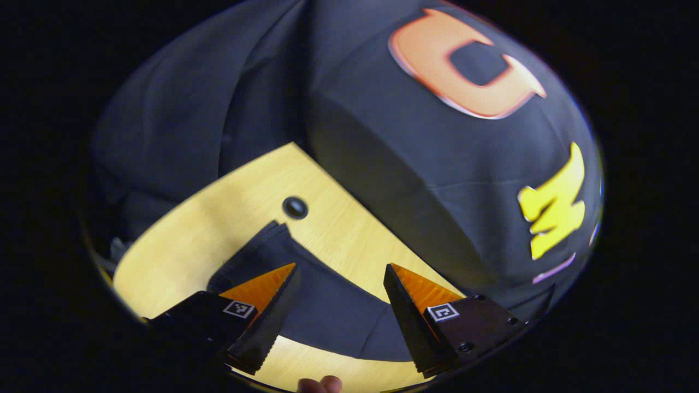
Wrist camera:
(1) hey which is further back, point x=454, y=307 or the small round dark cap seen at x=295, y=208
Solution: The small round dark cap seen at x=295, y=208
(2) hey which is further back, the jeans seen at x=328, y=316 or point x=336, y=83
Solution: Point x=336, y=83
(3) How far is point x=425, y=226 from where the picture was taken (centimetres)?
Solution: About 38.8 centimetres
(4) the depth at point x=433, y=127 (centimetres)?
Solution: About 25.7 centimetres
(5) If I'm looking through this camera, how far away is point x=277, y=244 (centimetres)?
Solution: About 24.9 centimetres
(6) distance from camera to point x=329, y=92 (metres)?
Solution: About 0.276 metres
